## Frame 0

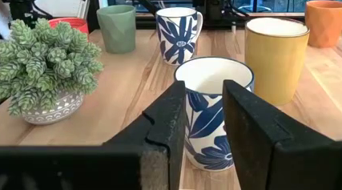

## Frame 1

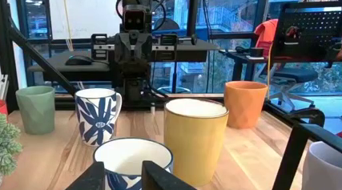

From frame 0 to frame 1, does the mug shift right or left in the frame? left
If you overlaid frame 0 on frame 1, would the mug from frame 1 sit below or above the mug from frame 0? below
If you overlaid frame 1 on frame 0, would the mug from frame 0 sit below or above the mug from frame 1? above
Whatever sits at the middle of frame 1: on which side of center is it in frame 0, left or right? right
